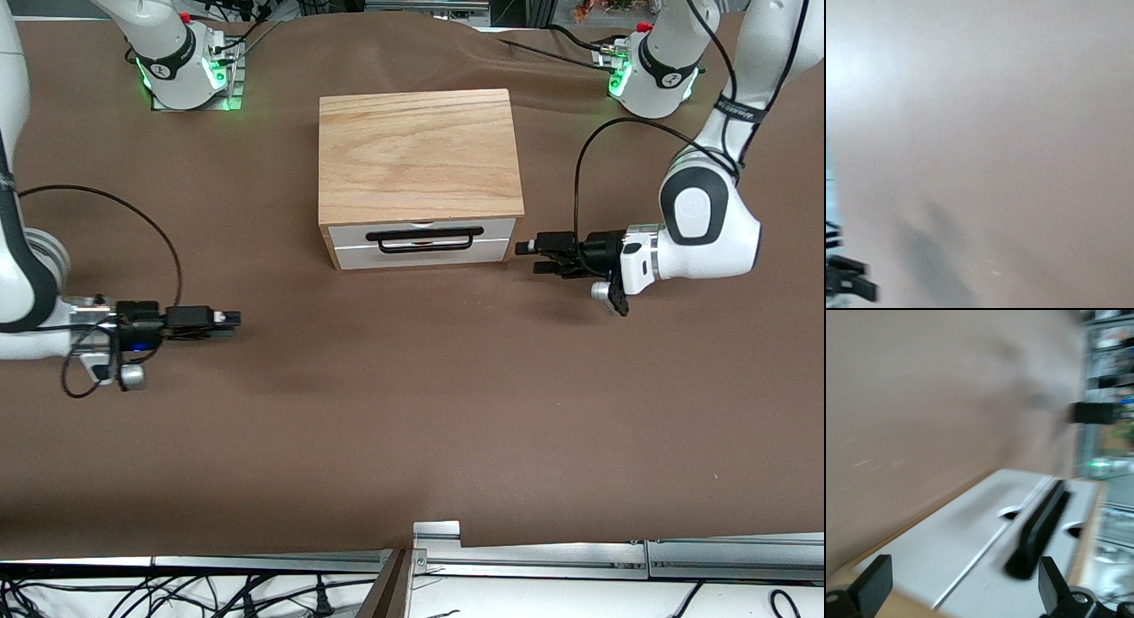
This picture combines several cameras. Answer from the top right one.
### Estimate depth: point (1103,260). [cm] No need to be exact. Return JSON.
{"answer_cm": 40}

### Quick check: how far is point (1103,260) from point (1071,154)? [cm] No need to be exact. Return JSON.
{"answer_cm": 8}

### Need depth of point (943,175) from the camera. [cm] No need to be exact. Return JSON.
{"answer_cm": 71}

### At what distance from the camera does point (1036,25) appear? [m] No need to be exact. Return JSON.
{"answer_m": 0.46}

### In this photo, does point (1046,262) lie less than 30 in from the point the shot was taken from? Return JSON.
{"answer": true}

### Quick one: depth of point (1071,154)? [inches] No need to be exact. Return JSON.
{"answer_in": 17}

